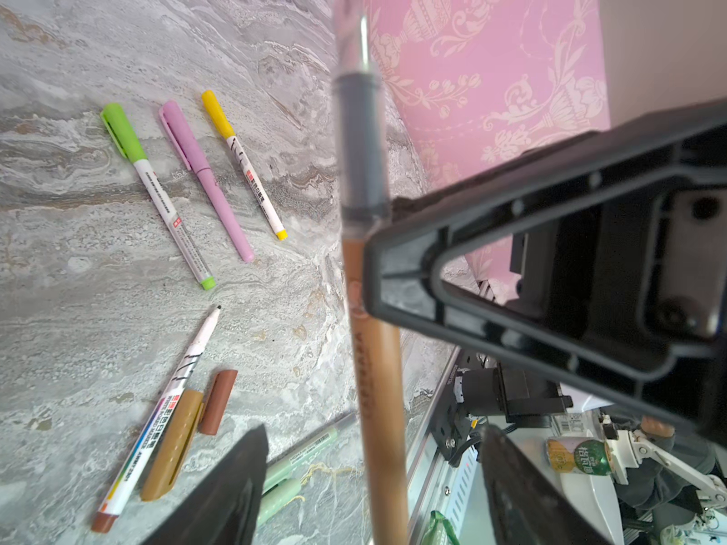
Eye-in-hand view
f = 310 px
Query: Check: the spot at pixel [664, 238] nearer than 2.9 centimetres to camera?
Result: no
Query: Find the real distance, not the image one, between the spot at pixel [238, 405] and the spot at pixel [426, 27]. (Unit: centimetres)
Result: Roughly 69.0 centimetres in a straight line.
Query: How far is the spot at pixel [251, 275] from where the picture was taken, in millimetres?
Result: Around 281 millimetres.
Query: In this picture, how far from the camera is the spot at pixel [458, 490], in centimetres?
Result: About 40.9 centimetres.
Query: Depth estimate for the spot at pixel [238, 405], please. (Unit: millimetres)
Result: Around 242 millimetres.
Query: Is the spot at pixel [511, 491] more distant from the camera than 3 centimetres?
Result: yes
